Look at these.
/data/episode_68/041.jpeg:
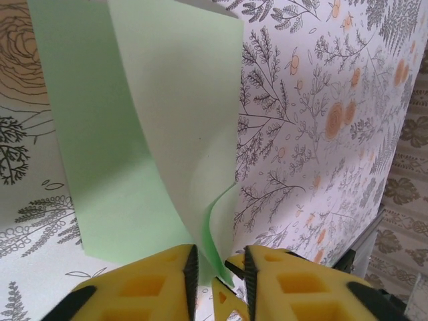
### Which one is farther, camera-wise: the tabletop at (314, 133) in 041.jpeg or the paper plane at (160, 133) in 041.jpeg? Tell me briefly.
The tabletop is farther.

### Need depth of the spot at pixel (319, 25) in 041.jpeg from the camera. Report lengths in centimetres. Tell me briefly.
Its depth is about 20.1 centimetres.

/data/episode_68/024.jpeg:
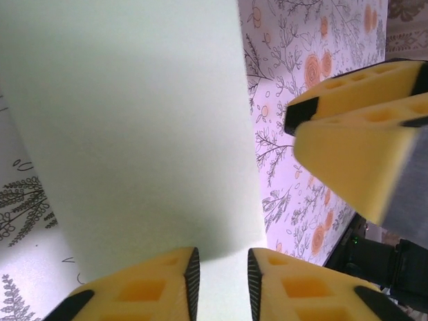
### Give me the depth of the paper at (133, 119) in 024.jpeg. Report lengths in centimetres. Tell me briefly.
Its depth is about 9.4 centimetres.

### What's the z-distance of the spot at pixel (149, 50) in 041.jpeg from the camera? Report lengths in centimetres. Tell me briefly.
Estimated at 10.8 centimetres.

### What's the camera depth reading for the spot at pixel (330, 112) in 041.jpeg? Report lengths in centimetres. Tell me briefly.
I'd say 25.7 centimetres.

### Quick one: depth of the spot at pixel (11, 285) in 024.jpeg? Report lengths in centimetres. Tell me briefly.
Its depth is about 9.9 centimetres.

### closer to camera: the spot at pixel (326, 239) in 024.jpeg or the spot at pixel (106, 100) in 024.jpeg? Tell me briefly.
The spot at pixel (106, 100) in 024.jpeg is nearer.

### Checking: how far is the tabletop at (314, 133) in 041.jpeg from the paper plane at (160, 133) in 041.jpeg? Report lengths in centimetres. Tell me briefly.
roughly 17.0 centimetres

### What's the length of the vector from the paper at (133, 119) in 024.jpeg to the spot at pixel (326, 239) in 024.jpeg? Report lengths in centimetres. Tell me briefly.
Estimated: 34.7 centimetres.

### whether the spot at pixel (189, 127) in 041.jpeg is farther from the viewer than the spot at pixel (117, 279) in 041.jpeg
yes

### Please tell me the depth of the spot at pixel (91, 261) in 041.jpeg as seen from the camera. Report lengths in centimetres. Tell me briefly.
The depth is 11.9 centimetres.

